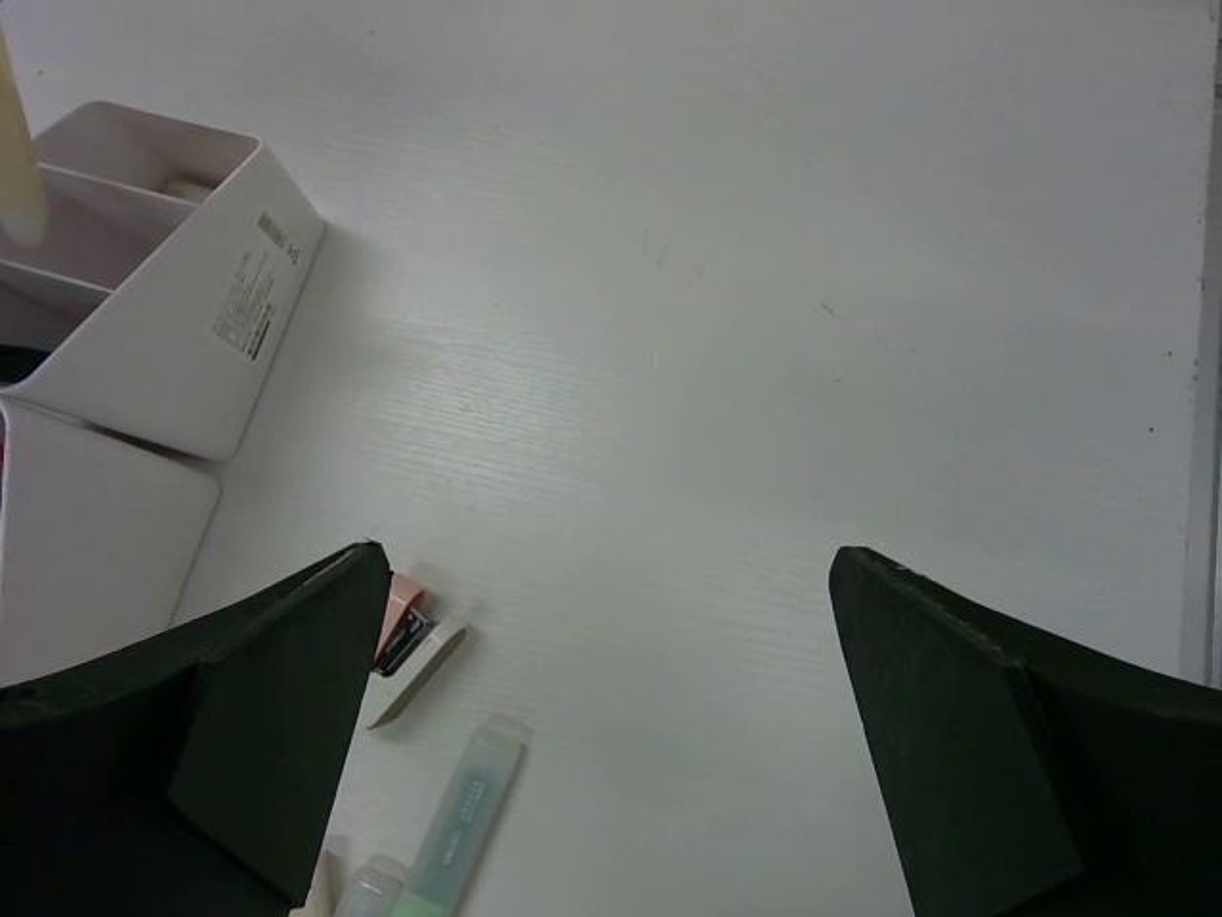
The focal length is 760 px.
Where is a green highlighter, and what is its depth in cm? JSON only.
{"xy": [468, 807], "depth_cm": 32.6}
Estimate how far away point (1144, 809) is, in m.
0.06
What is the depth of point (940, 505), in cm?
35.4
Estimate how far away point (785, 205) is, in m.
0.39
